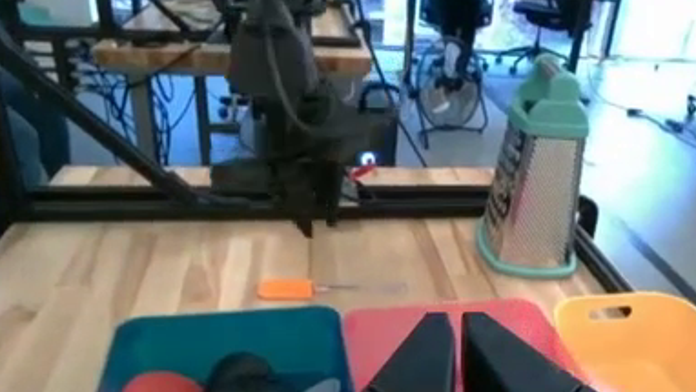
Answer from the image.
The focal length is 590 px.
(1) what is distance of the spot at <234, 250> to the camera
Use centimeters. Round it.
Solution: ~74 cm.
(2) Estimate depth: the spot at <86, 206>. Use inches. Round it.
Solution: ~32 in.
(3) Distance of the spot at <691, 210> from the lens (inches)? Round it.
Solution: ~112 in.
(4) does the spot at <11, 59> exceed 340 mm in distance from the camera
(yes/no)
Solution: Yes.
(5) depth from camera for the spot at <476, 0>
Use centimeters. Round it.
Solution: ~375 cm.
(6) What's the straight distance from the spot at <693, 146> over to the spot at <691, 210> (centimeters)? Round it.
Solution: ~106 cm.
